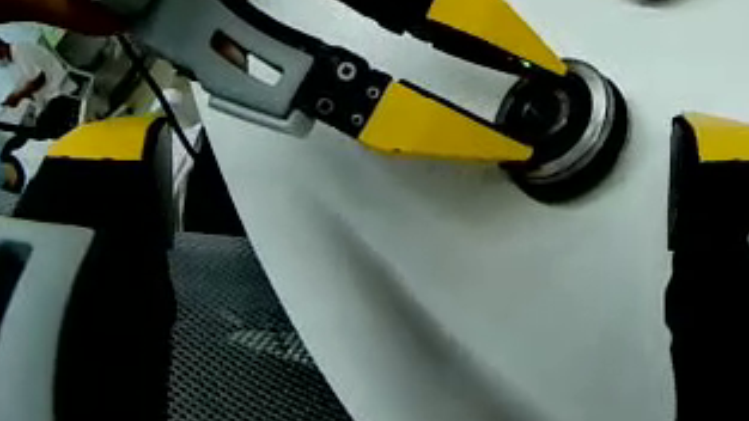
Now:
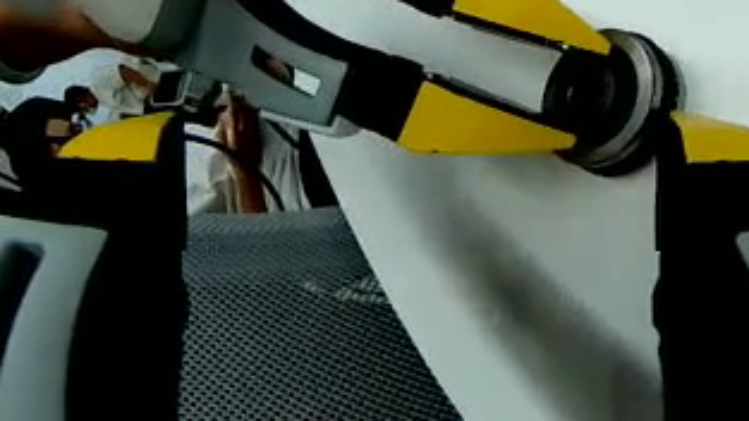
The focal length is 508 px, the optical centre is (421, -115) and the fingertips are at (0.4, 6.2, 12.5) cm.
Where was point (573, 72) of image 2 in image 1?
[531, 89]
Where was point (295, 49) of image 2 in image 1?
[260, 37]
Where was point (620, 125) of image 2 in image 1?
[568, 145]
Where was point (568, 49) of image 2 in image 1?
[529, 66]
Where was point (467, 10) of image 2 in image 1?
[440, 19]
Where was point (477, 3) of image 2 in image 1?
[449, 13]
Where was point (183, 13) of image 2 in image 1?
out of view
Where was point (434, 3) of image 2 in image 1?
[406, 10]
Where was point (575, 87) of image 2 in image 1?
[532, 103]
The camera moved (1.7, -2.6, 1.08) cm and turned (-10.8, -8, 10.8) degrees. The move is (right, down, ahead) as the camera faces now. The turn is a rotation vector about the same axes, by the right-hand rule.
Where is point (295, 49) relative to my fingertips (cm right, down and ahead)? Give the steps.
In image 1: (260, 37)
Lens distortion: large, but it mostly cancels out here
With the camera's turn undone = (260, 37) rotated by (10.8, 8, -10.8) degrees = (360, -47)
Shift in y = -47 − 49 = -96 px
Pixels from centre = -47 − (-115) = 68 px
Depth = (focal length × move down − pixels from centre × move ahead) / shift = (508 × (-2.6) − 68 × 1.08) / (-96) = (-1320.8 − 73.44) / (-96) = -1394.24 / (-96) = 14.5 cm
Right of the camera ≈ -3.8 cm
Down from the camera ≈ 4.9 cm
Offset = (right, down, depth) − fingertips = (-3.8, 4.9, 14.5) − (0.4, 6.2, 12.5) = (-4.2, -1.3, 2.0) cm
If I closed now, would that point be between the fingertips? no
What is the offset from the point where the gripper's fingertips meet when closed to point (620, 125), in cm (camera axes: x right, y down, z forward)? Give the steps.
In image 1: (568, 145)
Lens distortion: large, but it mostly cancels out here
With the camera's turn undone = (568, 145) rotated by (10.8, 8, -10.8) degrees = (673, 8)
Shift in y = 8 − 125 = -117 px
Pixels from centre = 8 − (-115) = 123 px
Depth = (focal length × move down − pixels from centre × move ahead) / shift = (508 × (-2.6) − 123 × 1.08) / (-117) = (-1320.8 − 132.84) / (-117) = -1453.64 / (-117) = 12.4 cm
Right of the camera ≈ 5.6 cm
Down from the camera ≈ 6.7 cm
Offset = (right, down, depth) − fingertips = (5.6, 6.7, 12.4) − (0.4, 6.2, 12.5) = (5.2, 0.5, -0.1) cm
If I closed now, would that point be between the fingertips? no
